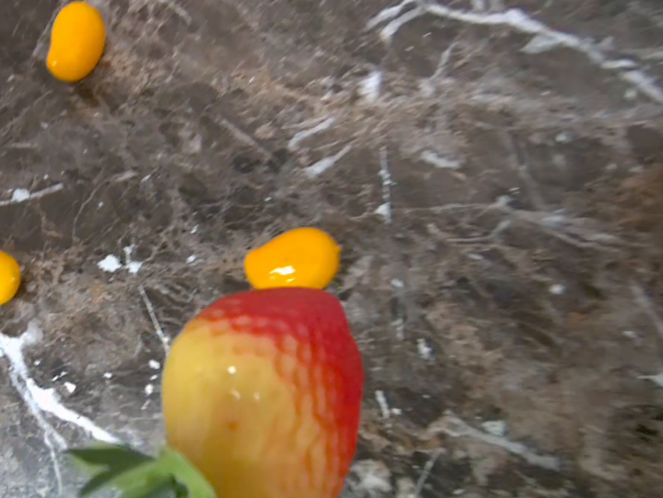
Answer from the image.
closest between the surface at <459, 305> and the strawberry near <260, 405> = strawberry near <260, 405>
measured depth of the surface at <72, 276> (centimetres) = 22.4
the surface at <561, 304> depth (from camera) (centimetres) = 23.3
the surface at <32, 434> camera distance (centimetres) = 20.3
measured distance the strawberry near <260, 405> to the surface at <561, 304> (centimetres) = 18.3
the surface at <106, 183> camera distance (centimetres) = 23.8
